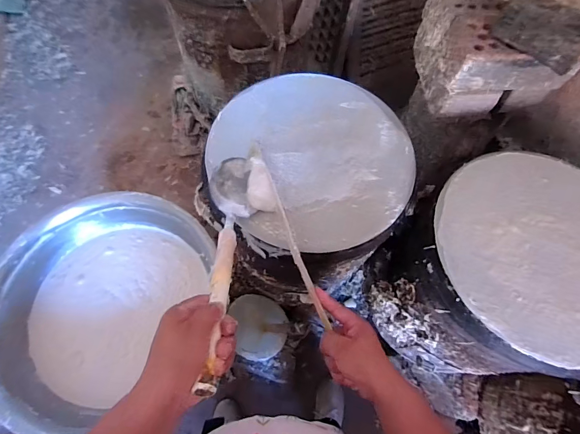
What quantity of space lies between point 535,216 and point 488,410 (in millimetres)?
551

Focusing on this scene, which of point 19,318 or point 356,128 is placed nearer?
point 356,128

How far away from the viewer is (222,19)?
2.341 feet

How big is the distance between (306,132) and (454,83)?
12.50 inches

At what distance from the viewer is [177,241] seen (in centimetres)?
88.4

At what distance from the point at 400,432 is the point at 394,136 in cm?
47.5

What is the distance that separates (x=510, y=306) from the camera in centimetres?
51.7

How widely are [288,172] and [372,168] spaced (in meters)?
0.15

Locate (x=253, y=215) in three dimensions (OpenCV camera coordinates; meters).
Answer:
(-0.059, -0.002, 0.559)

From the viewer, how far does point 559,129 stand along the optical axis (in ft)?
3.05

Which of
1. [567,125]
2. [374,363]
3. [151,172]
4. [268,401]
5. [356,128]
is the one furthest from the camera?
[151,172]

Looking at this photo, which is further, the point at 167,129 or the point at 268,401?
the point at 167,129

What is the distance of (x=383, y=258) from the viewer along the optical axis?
0.80m

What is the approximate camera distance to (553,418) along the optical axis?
0.66 m

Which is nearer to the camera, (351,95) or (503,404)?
(351,95)

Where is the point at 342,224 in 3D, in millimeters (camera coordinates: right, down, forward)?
(87, 12, 566)

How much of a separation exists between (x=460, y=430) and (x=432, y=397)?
0.17 metres

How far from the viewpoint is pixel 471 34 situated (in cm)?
63.3

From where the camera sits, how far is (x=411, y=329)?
2.409ft

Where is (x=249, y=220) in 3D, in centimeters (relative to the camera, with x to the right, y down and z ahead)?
(-6.7, 0.5, 55.9)

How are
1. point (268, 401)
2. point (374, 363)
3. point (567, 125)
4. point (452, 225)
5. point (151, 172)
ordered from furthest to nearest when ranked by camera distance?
point (151, 172) > point (268, 401) > point (567, 125) > point (452, 225) > point (374, 363)

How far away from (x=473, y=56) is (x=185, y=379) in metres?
0.69

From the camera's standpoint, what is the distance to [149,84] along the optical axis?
5.743 feet
